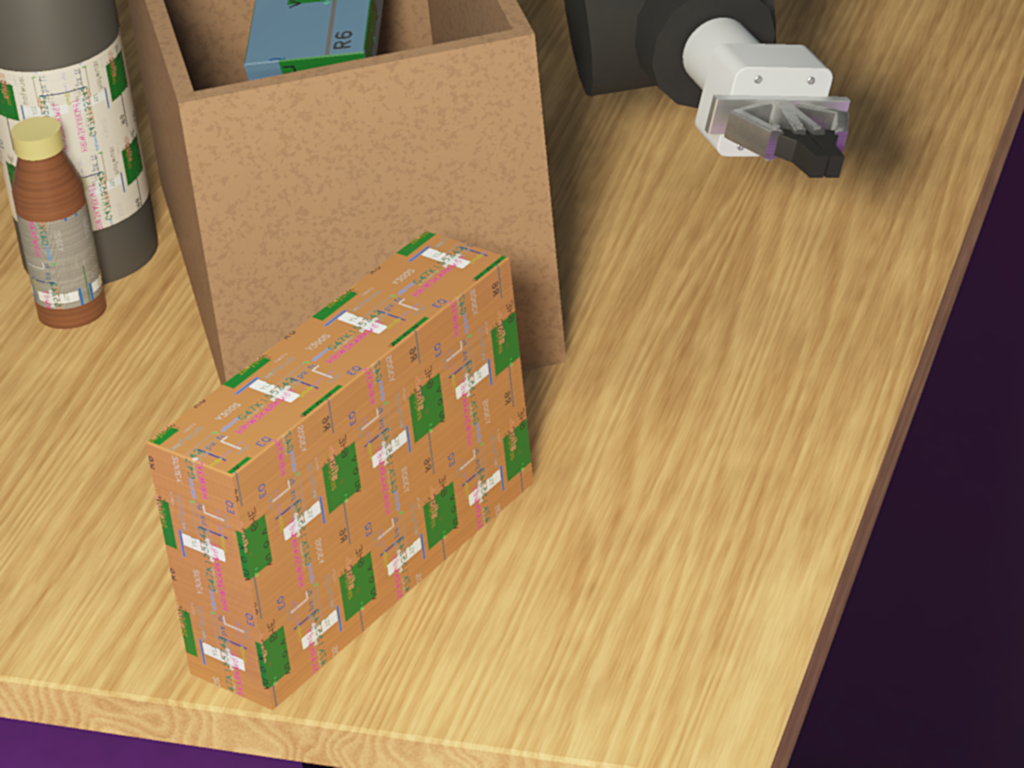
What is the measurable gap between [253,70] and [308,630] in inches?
16.62

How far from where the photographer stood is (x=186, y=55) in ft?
6.585

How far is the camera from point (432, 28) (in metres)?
2.031

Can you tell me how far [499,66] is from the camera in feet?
5.681

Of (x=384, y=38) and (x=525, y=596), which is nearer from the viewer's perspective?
(x=525, y=596)

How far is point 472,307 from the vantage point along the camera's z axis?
165.3 centimetres

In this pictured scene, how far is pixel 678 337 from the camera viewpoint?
1.861m

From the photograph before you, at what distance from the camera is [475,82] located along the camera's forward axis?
1734mm

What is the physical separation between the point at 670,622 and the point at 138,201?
51.1 centimetres

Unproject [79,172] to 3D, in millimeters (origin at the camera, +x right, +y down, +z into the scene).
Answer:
(-266, -130, 1921)

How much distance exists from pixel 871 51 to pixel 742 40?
34.8 cm

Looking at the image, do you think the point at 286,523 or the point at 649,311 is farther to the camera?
the point at 649,311

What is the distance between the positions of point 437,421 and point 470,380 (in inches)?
1.23

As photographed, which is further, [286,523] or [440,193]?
[440,193]

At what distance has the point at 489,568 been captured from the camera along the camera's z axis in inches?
66.65

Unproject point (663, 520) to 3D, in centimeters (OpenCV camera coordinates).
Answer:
(8.3, 7.5, 171.4)

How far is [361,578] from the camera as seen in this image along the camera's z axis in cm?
164.1
